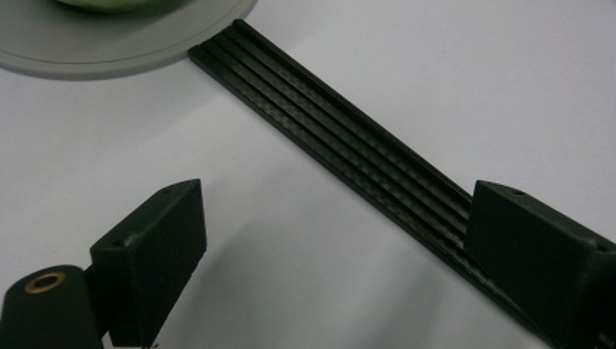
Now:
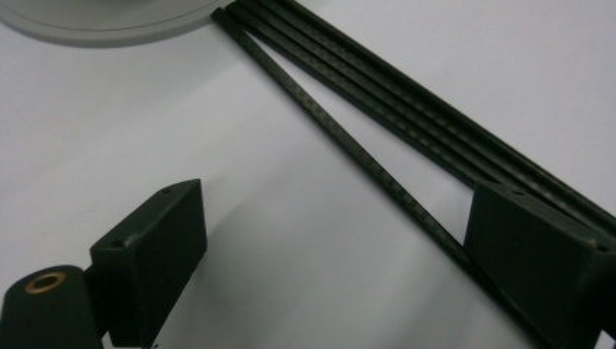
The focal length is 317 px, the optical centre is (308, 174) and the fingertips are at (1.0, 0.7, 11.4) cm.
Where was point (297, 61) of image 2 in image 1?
[268, 102]
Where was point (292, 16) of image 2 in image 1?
[264, 56]
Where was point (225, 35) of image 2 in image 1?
[203, 70]
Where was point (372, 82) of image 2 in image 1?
[340, 125]
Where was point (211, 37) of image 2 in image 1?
[188, 71]
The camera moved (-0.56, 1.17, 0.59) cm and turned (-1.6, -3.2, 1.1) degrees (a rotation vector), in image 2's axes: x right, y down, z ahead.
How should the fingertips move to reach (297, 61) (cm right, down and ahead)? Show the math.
Match in image 1: (268, 102)
Lens distortion: small
With the camera's turn undone = (268, 102) rotated by (1.6, 3.2, -1.1) degrees = (284, 94)
Parallax in y = 94 − 61 = 33 px
Pixels from centre = 94 − 174 = -80 px
Depth = (focal length × move down − pixels from centre × move ahead) / parallax = (317 × 1.17 − (-80) × 0.59) / 33 = (370.89 − (-47.2)) / 33 = 418.09 / 33 = 12.7 cm
Right of the camera = (x − centre x) × depth / focal length = (297 − 308) × 12.7 / 317 = -0.4 cm
Down from the camera = (y − centre y) × depth / focal length = (61 − 174) × 12.7 / 317 = -4.5 cm
Offset = (right, down, depth) − fingertips = (-0.4, -4.5, 12.7) − (1.0, 0.7, 11.4) = (-1.4, -5.2, 1.3) cm
Between the fingers? no
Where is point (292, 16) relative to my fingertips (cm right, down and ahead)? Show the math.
Match in image 1: (264, 56)
Lens distortion: small
With the camera's turn undone = (264, 56) rotated by (1.6, 3.2, -1.1) degrees = (279, 47)
Parallax in y = 47 − 16 = 31 px
Pixels from centre = 47 − 174 = -127 px
Depth = (focal length × move down − pixels from centre × move ahead) / parallax = (317 × 1.17 − (-127) × 0.59) / 31 = (370.89 − (-74.93)) / 31 = 445.82 / 31 = 14.4 cm
Right of the camera = (x − centre x) × depth / focal length = (292 − 308) × 14.4 / 317 = -0.7 cm
Down from the camera = (y − centre y) × depth / focal length = (16 − 174) × 14.4 / 317 = -7.2 cm
Offset = (right, down, depth) − fingertips = (-0.7, -7.2, 14.4) − (1.0, 0.7, 11.4) = (-1.7, -7.9, 3.0) cm
Between the fingers? no
